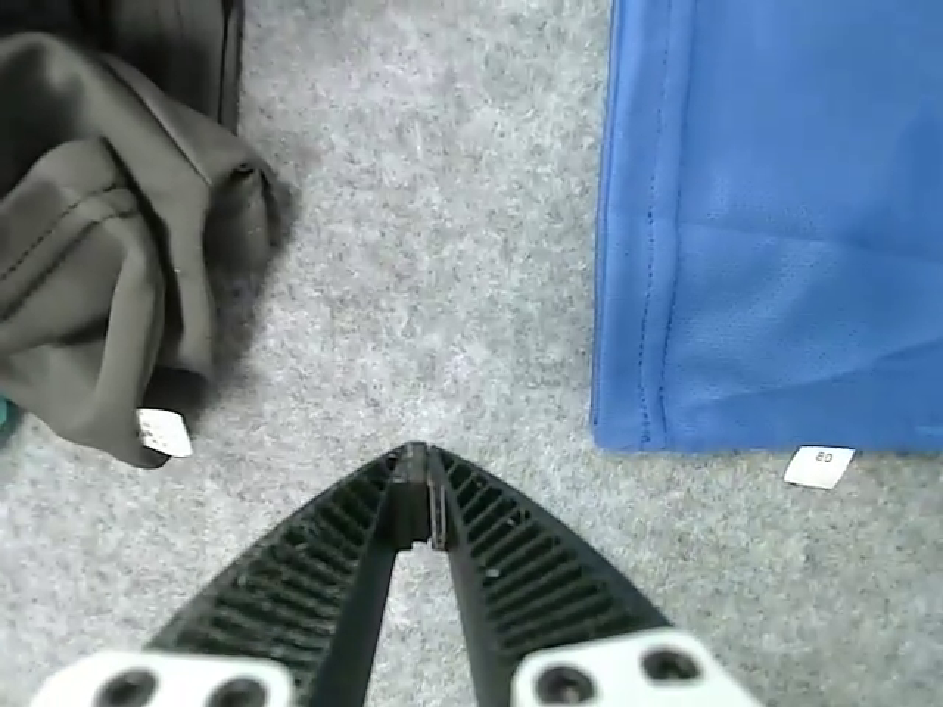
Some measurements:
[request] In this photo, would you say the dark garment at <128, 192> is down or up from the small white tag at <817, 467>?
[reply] up
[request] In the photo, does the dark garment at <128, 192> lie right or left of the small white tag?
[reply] left
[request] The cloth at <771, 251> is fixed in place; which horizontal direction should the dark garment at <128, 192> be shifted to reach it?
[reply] right
